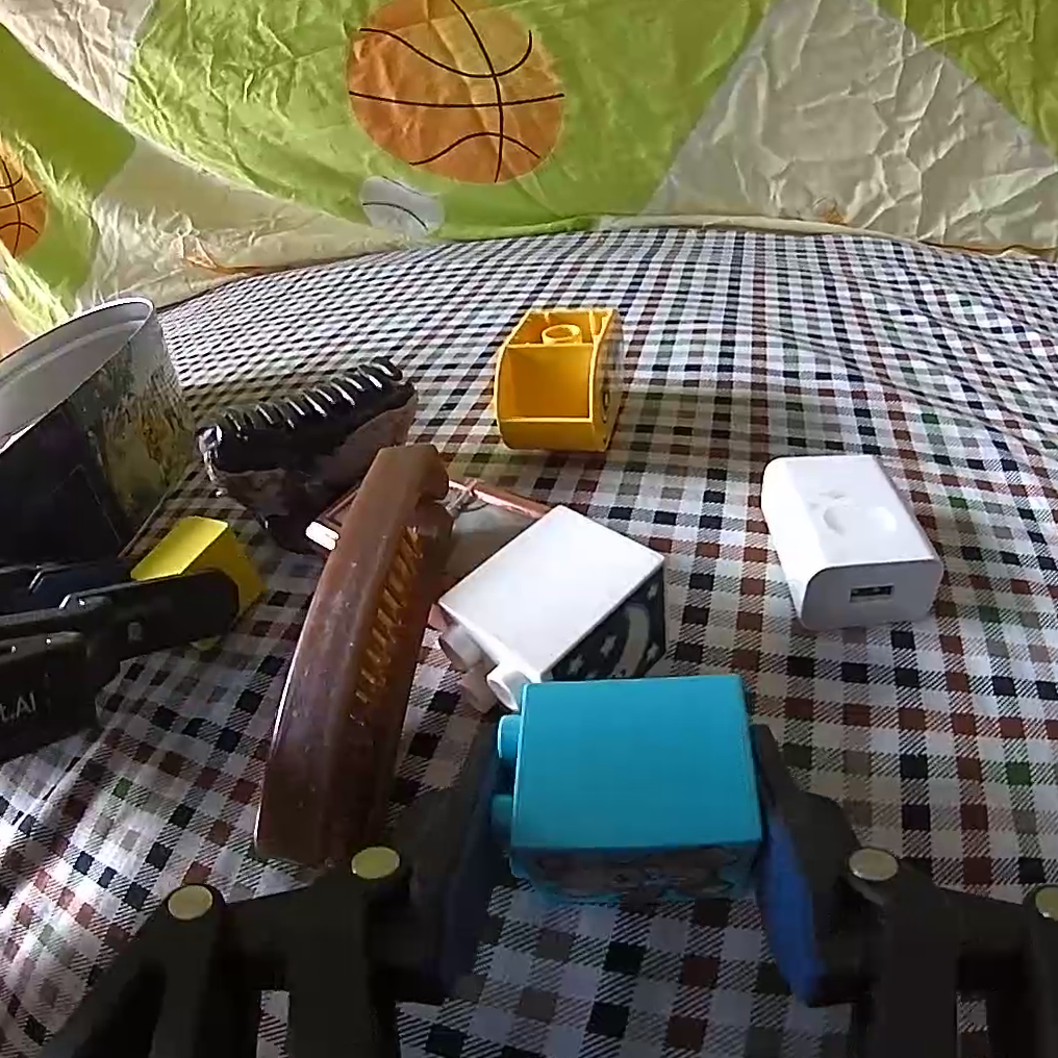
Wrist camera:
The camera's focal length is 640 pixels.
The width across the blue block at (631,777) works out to 3.8 cm.
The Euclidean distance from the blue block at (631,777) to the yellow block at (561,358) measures 13.8 cm.
